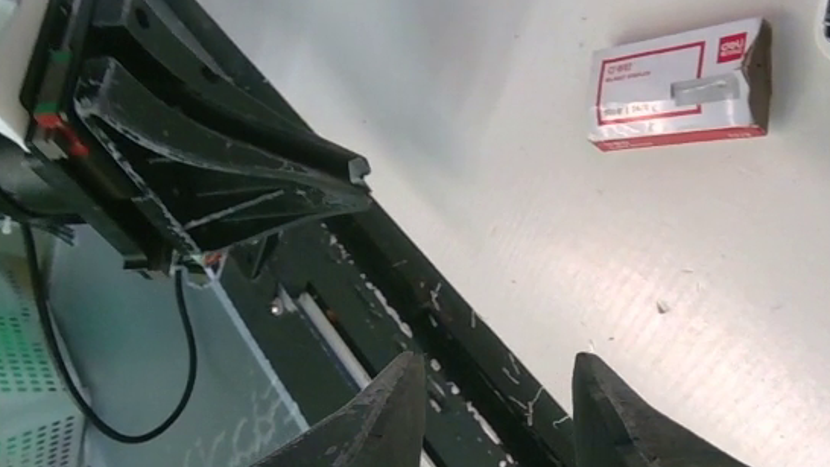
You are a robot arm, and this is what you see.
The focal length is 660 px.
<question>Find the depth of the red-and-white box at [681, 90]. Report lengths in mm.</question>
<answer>~233 mm</answer>
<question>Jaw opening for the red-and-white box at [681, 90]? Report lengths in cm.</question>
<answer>~3.9 cm</answer>
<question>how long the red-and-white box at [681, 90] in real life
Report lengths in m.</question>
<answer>~0.065 m</answer>
